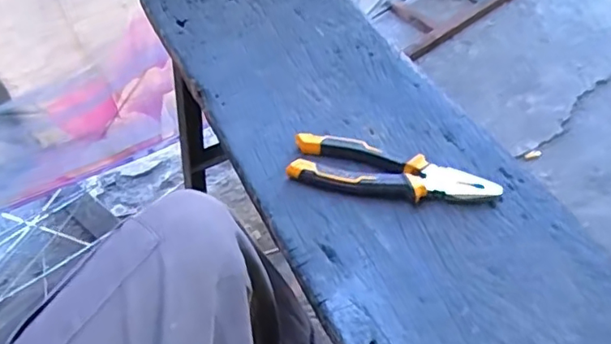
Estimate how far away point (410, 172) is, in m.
0.534
